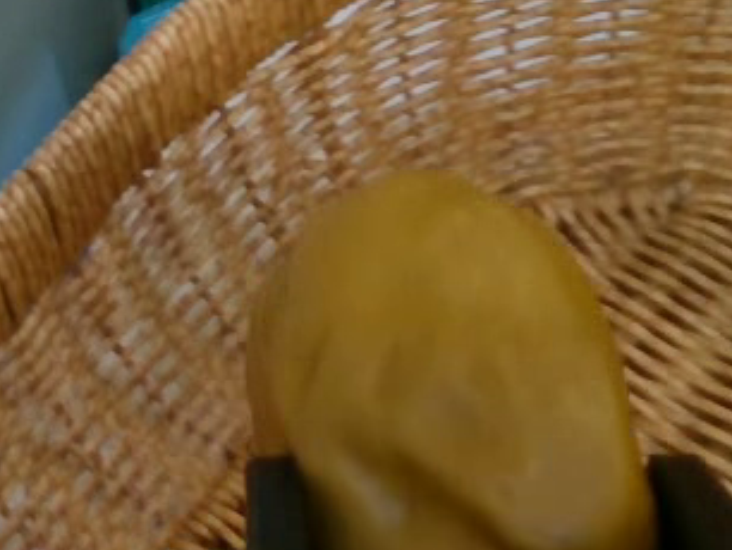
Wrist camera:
[INFO] closer to viewer the spot at pixel (149,498) vs the spot at pixel (570,297): the spot at pixel (570,297)
[INFO] the yellow-brown potato at pixel (455,438) depth from viewpoint: 16.9 centimetres
[INFO] distance from camera to the spot at pixel (704,89): 34.2 centimetres
[INFO] the yellow-brown potato at pixel (455,438) → the spot at pixel (422,429) length: 0.4 centimetres
[INFO] which farther the spot at pixel (178,240) vs the spot at pixel (422,429): the spot at pixel (178,240)
[INFO] Euclidean distance the spot at pixel (360,309) to the spot at pixel (407,225): 1.4 centimetres
[INFO] measured depth of the spot at pixel (407,225): 18.6 centimetres
